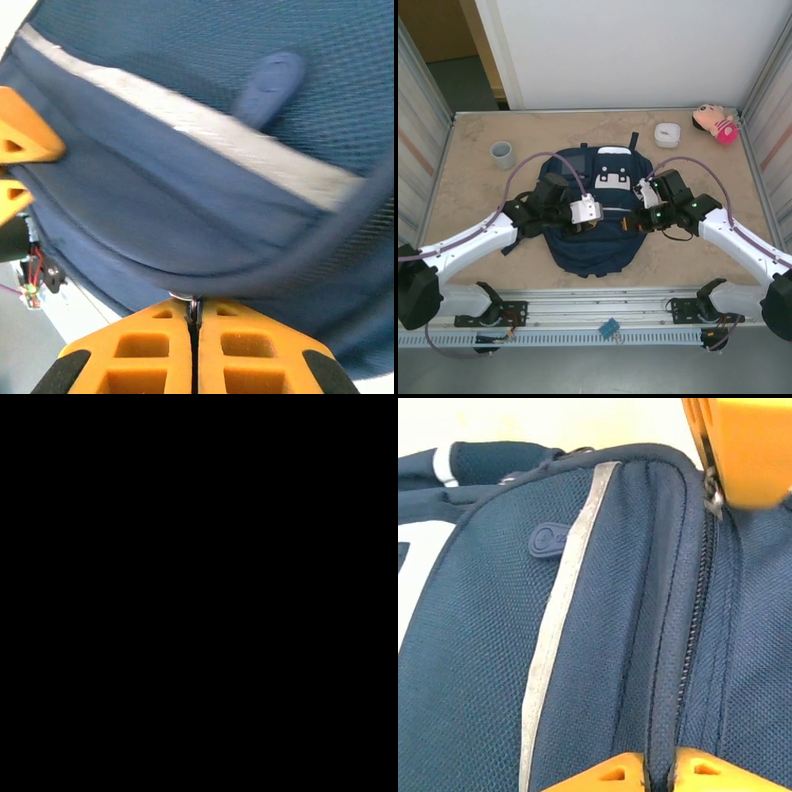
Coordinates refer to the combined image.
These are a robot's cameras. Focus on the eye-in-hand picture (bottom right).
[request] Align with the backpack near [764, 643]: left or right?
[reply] Confirmed: right.
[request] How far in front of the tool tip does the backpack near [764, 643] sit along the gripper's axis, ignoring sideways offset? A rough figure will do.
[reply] Roughly 3 cm.
